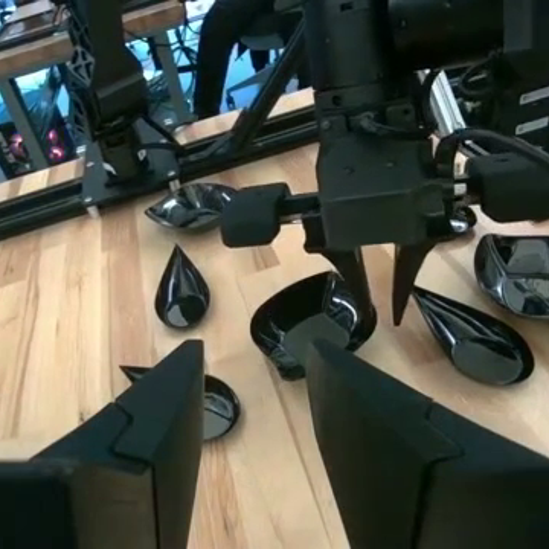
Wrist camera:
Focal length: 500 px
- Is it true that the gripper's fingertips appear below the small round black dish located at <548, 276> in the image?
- Yes
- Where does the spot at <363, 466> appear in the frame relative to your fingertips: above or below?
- Below
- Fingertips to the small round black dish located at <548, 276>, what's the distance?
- Approx. 317 mm
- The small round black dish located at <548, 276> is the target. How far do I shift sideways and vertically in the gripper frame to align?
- Right by 219 mm, down by 58 mm
